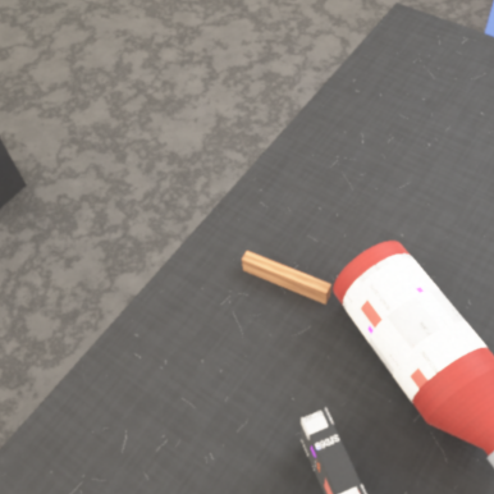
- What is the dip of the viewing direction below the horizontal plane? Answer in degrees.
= 56
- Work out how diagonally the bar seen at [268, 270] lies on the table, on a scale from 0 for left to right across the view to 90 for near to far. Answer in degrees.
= 28
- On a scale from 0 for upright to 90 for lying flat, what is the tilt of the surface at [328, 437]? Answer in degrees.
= 90
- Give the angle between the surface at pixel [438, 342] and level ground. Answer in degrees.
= 9
